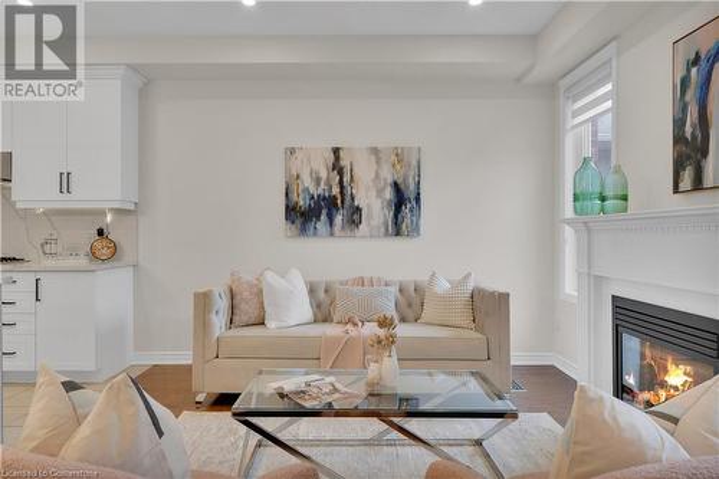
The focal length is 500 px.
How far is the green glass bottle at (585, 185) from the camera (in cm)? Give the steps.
Opposite edges: (587, 156), (587, 215)
True span ≈ 39.8 cm
Apparent span = 215 - 156 = 59 px
Depth = focal length · true span / apparent span = 500 · 39.8 / 59 = 337.3 cm
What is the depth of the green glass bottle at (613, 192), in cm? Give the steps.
Opposite edges: (616, 164), (615, 213)
True span ≈ 31.4 cm
Apparent span = √((616 - 615)² + (213 - 164)²) = 49 px
Depth = focal length · true span / apparent span = 500 · 31.4 / 49 = 320.4 cm
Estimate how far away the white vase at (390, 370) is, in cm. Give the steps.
Opposite edges: (391, 347), (390, 388)
True span ≈ 21.1 cm
Apparent span = √((391 - 390)² + (388 - 347)²) = 41 px
Depth = focal length · true span / apparent span = 500 · 21.1 / 41 = 257.3 cm
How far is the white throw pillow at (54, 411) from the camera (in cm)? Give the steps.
Opposite edges: (71, 379), (35, 452)
True span ≈ 18.3 cm
Apparent span = √((71 - 35)² + (452 - 379)²) = 81 px
Depth = focal length · true span / apparent span = 500 · 18.3 / 81 = 113.0 cm
